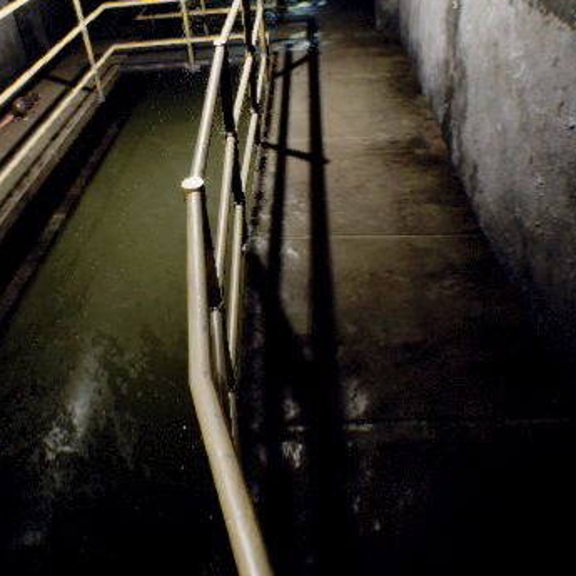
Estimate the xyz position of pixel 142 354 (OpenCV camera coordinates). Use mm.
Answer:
(-1094, 484, 3986)

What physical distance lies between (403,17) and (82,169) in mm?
3754

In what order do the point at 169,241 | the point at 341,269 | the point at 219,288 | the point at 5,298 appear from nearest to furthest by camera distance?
the point at 219,288 < the point at 341,269 < the point at 5,298 < the point at 169,241

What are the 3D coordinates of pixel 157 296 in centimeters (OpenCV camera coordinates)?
(-110, 6, 442)

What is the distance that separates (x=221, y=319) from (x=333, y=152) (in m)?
2.53

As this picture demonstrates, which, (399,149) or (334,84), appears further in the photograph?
(334,84)

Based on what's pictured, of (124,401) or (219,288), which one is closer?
(219,288)

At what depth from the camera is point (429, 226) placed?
3.37 meters

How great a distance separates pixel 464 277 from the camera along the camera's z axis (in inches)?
120

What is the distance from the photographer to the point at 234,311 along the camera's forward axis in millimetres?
2525

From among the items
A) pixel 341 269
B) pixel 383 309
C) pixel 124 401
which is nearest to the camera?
pixel 383 309

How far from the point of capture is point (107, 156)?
5803 millimetres

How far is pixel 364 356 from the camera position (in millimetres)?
2679

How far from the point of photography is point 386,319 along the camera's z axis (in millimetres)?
2840

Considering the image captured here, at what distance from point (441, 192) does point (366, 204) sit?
19.6 inches

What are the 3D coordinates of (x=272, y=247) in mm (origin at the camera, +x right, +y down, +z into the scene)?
(-104, -254, 3273)

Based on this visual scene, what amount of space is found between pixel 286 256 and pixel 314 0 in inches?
218

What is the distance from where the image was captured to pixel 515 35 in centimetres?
252

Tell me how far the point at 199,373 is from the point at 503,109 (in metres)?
2.38

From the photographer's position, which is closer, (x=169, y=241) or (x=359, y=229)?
(x=359, y=229)

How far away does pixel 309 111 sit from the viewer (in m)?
4.61

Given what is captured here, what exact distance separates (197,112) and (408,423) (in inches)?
223

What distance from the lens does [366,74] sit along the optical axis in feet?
16.8
